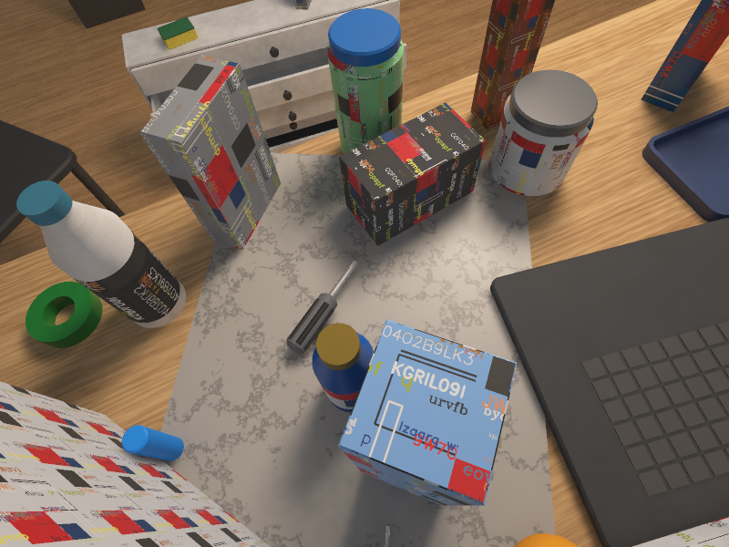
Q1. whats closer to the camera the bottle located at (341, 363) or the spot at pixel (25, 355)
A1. bottle located at (341, 363)

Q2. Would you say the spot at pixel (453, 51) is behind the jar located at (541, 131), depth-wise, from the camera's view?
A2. yes

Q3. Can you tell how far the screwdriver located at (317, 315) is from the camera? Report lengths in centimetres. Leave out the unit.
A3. 42.4

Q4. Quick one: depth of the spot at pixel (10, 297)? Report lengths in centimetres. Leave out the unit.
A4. 47.8

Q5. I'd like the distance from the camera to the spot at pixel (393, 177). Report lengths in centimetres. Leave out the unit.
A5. 42.1

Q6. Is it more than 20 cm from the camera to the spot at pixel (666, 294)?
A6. yes

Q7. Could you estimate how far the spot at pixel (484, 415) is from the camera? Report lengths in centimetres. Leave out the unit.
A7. 21.4

